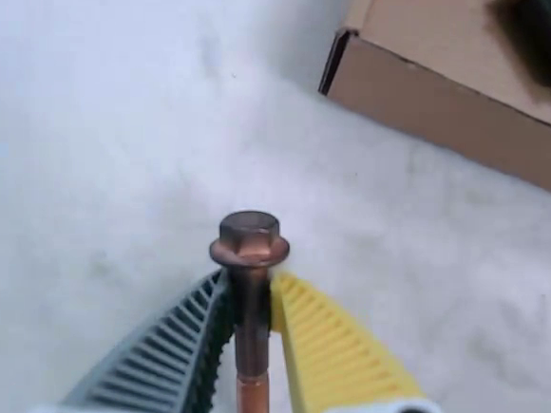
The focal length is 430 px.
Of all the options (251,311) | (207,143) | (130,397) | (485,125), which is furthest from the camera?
(207,143)

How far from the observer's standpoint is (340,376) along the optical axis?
0.272 ft

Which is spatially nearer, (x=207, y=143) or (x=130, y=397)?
(x=130, y=397)

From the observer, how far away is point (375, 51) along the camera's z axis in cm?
12.5

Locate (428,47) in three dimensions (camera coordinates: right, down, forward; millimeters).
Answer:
(60, -63, 171)

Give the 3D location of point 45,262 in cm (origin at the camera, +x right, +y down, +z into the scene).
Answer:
(-8.2, 2.0, 15.1)

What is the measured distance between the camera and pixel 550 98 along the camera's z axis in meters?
0.167

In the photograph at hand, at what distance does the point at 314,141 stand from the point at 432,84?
48mm

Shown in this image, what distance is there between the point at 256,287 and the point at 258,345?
0.019m

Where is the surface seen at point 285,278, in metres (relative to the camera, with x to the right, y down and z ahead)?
(0.003, 0.019, 0.116)

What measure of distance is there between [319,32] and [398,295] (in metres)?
0.107

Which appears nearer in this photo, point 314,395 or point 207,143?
point 314,395

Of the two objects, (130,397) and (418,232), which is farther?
(418,232)

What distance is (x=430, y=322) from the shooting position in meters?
0.150

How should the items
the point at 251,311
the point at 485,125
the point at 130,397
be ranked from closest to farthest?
the point at 130,397, the point at 251,311, the point at 485,125

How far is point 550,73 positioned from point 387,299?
0.110m

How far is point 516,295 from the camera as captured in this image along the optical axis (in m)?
0.153

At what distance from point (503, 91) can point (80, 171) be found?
164mm

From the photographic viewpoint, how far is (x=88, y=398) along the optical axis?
0.077m

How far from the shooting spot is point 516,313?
0.498ft

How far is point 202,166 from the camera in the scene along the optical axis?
0.526 ft

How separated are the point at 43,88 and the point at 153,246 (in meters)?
0.077

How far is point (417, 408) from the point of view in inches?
2.85
